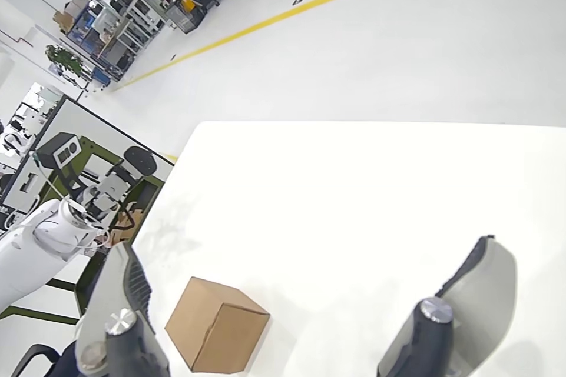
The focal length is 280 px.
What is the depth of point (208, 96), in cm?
247.9
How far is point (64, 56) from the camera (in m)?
4.232
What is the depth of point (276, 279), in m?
0.382
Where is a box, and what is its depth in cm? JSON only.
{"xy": [215, 326], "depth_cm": 31.3}
